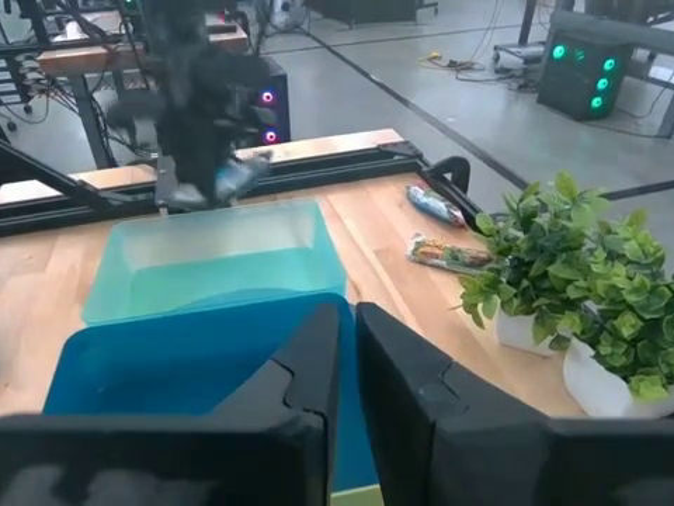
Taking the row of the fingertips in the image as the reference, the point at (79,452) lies below it.
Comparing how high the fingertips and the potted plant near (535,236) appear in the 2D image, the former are lower.
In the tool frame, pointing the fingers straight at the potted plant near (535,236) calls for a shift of 0.192 metres to the right and 0.072 metres down.
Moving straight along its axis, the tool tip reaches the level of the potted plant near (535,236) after 0.276 metres.
